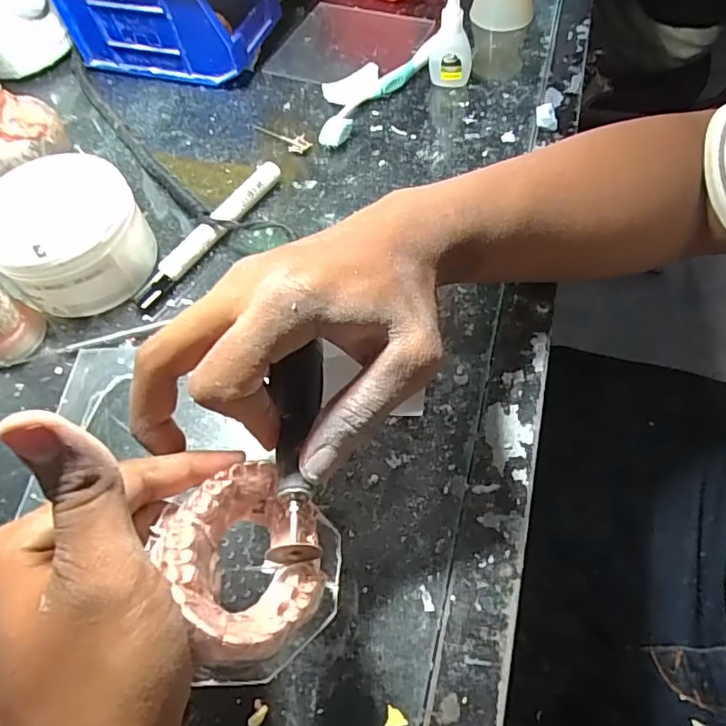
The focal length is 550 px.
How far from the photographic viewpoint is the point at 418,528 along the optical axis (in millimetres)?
292

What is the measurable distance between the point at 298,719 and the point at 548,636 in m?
0.357

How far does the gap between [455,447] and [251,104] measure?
0.350m

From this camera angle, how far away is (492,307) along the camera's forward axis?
0.353 meters

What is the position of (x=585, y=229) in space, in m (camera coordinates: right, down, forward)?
(0.126, -0.076, 0.301)

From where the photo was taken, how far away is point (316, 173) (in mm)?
424

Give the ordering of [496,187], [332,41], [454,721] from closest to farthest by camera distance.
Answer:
[454,721]
[496,187]
[332,41]

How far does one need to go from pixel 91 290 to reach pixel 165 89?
245 millimetres

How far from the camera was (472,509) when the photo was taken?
296mm

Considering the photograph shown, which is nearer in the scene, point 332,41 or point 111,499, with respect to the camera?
point 111,499

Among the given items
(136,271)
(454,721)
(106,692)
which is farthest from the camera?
(136,271)

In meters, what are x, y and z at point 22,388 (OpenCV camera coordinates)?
(-0.209, 0.014, 0.353)

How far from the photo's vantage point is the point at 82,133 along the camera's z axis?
0.469 metres

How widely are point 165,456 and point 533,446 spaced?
0.626 feet

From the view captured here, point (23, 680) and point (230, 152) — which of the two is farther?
point (230, 152)

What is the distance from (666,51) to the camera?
89.9 centimetres

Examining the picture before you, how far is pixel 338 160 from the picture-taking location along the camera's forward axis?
0.428m

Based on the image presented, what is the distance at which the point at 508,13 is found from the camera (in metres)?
0.499

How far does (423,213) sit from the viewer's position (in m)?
0.267

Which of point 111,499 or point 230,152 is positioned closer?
point 111,499

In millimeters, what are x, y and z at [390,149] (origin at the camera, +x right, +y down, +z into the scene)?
(22, -172, 429)

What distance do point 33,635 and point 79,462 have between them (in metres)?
0.049

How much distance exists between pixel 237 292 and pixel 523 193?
163mm
